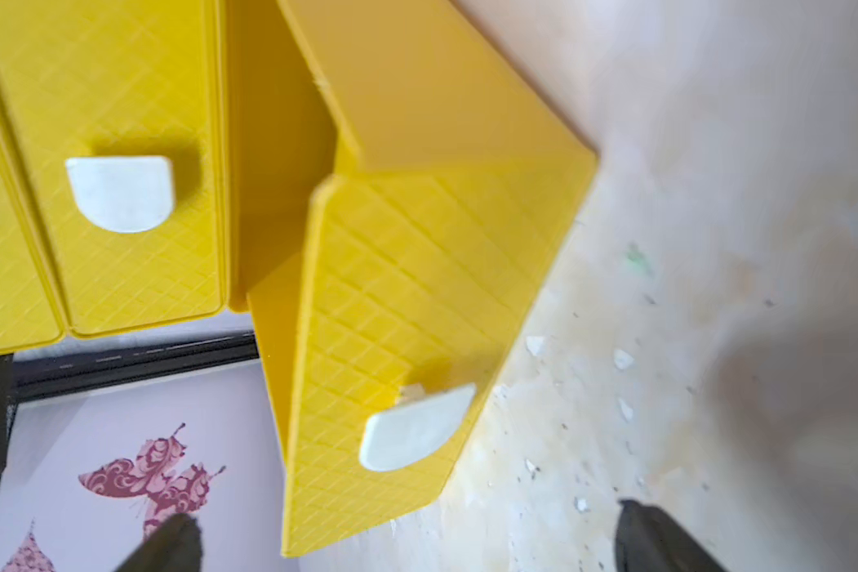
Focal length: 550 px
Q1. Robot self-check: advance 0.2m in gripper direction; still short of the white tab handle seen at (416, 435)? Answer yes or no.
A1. no

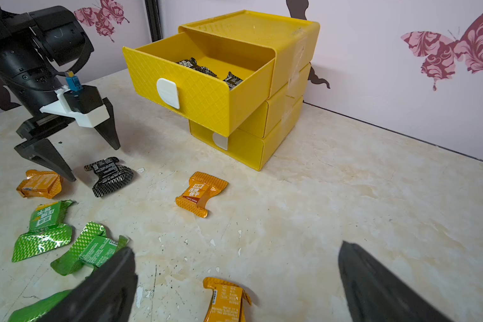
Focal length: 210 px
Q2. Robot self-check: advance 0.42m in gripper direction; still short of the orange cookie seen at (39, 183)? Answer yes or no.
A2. no

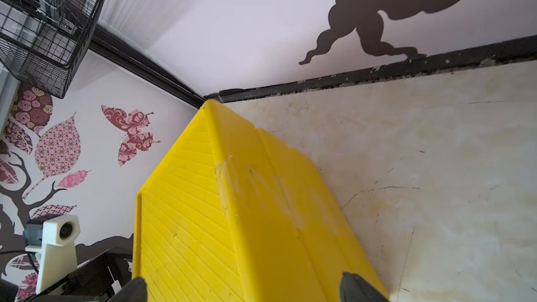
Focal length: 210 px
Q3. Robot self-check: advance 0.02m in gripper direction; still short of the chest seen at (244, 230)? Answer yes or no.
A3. yes

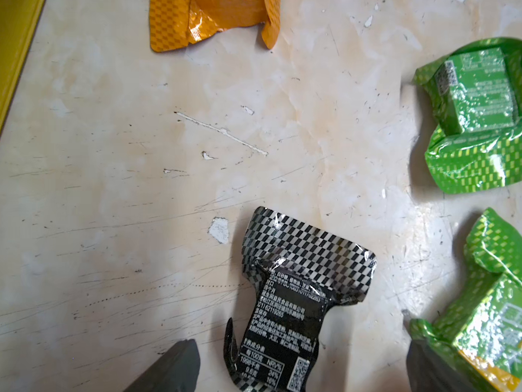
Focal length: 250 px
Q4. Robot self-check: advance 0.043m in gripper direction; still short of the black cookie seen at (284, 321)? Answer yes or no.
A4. no

